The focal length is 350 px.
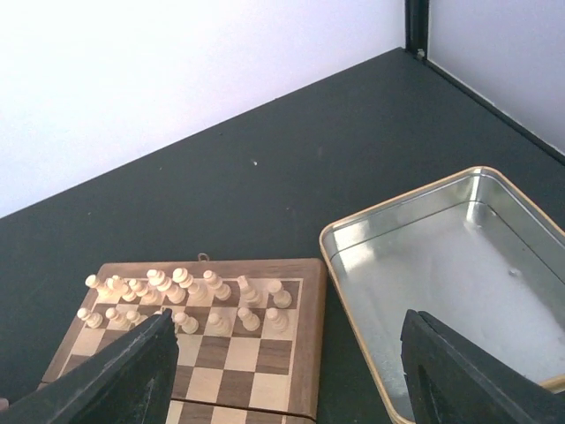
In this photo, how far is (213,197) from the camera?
501mm

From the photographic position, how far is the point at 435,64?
2.030 feet

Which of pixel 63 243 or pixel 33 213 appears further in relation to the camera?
pixel 33 213

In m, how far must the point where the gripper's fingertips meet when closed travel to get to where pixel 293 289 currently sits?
0.250

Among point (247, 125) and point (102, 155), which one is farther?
point (102, 155)

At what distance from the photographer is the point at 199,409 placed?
0.967 feet

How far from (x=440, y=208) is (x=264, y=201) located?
8.49 inches

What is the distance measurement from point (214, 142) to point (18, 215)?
0.392 metres

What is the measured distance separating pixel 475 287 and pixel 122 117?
0.581 m

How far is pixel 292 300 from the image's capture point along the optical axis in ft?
1.095

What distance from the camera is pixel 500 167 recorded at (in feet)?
1.286

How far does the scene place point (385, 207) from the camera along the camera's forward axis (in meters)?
0.343

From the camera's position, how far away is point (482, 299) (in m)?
0.307

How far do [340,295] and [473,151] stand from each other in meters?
0.267

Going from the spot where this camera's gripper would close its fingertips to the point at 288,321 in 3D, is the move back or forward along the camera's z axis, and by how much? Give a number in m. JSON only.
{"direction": "forward", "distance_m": 0.226}

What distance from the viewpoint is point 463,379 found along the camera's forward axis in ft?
0.209

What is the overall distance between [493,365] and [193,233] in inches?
16.97

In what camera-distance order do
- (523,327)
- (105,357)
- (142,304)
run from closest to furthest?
(105,357), (523,327), (142,304)

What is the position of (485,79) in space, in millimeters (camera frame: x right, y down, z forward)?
(309, -200, 509)

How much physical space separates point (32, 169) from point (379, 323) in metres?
0.644

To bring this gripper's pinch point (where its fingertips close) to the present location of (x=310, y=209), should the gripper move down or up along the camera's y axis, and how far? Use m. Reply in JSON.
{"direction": "up", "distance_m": 0.037}

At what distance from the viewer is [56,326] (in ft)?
1.421

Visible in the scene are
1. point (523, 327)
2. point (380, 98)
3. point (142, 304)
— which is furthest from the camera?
point (380, 98)

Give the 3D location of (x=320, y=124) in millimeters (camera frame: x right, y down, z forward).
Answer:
(64, -136, 536)

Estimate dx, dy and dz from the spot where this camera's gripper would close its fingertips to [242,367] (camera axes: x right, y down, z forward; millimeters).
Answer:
(-35, 105, 211)

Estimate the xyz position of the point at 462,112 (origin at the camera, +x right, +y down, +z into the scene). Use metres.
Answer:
(0.249, -0.136, 0.465)
